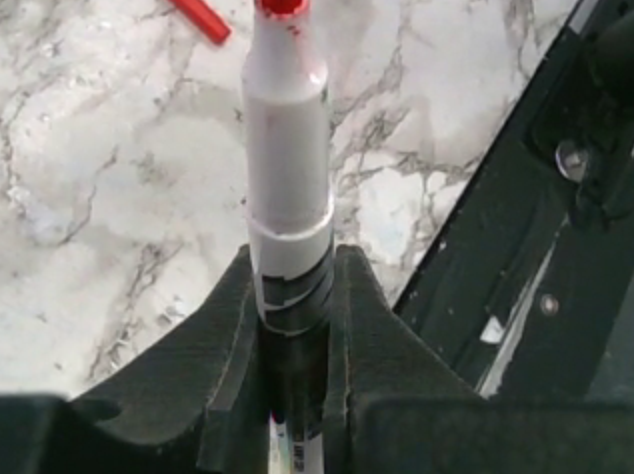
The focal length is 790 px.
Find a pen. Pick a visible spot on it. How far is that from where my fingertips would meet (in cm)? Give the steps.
Where the fingertips would meet: at (307, 263), depth: about 14.9 cm
Pen: at (285, 73), depth: about 7.7 cm
Ahead = object depth - fingertip depth = 7.7 - 14.9 = -7.2 cm
Right of the fingertips: about 0.1 cm
Down from the fingertips: about -2.8 cm
Distance = sqrt(ahead^2 + right^2 + down^2) = sqrt((-7.2)^2 + 0.1^2 + (-2.8)^2) = 7.7 cm
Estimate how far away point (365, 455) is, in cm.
3.3
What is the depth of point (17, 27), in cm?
37.1
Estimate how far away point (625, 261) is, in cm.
49.7
